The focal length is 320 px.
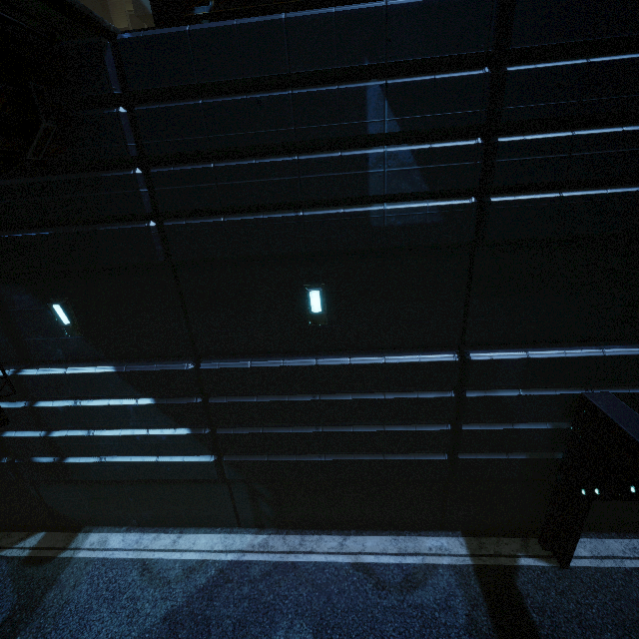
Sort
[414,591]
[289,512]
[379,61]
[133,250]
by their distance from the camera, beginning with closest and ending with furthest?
[379,61], [133,250], [414,591], [289,512]

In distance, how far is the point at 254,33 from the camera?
488 cm

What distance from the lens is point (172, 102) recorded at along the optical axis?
5352 mm

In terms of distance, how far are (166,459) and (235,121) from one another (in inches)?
324

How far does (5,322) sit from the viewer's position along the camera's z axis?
24.3 ft

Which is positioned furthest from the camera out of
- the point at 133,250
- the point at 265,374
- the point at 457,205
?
the point at 265,374

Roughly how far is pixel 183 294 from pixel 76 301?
247 cm

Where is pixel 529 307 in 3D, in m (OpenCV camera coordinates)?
(4.29, -0.25, 6.52)

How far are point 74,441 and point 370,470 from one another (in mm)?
7853

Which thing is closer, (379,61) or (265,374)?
(379,61)

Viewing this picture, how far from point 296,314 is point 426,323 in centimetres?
280

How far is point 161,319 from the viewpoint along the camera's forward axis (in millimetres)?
7137

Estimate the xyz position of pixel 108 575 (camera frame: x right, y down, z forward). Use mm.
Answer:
(-5850, 7095, 8852)

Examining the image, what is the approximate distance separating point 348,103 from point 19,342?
8962 millimetres

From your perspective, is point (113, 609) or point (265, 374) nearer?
point (265, 374)

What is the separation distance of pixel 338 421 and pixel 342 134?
6030 mm

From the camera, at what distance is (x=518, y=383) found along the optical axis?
698 cm

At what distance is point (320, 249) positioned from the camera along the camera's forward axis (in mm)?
6098

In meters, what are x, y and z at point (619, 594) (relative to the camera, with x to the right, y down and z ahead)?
(7.16, 6.56, 7.62)

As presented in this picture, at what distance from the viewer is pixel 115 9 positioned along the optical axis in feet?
49.1

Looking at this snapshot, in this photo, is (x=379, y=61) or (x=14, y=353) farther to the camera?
(x=14, y=353)

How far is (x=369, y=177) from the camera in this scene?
556 cm

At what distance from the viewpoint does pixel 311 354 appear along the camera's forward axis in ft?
24.1
